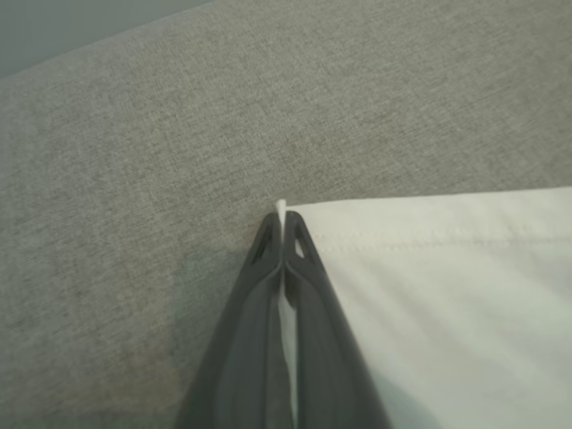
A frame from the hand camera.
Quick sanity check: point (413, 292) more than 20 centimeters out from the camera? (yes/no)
no
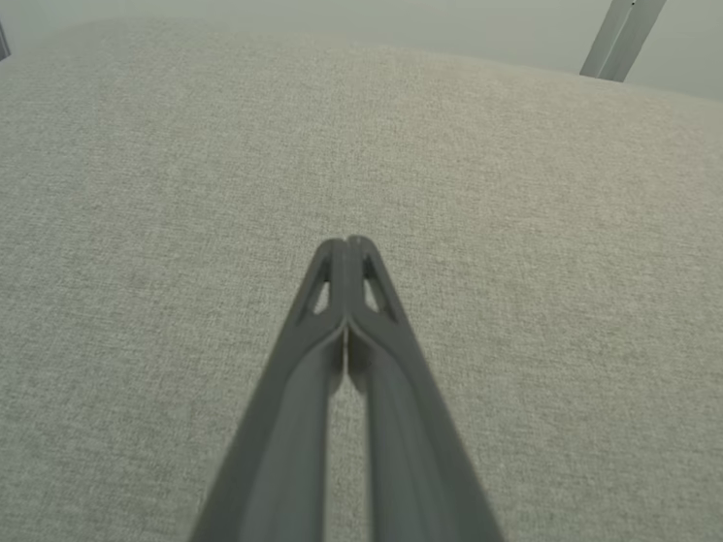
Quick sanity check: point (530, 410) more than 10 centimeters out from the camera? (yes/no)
yes
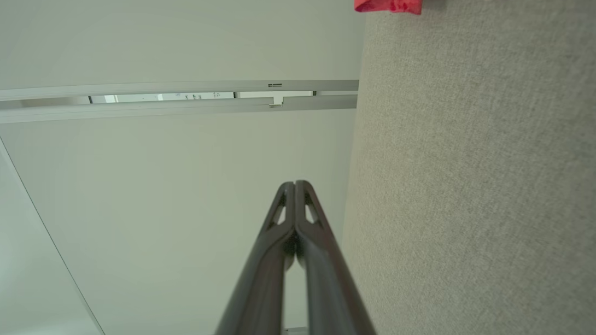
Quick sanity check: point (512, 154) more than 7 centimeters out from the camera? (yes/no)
yes
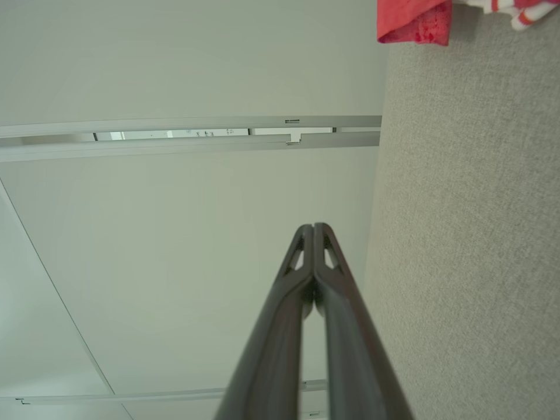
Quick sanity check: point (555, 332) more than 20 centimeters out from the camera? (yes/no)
no
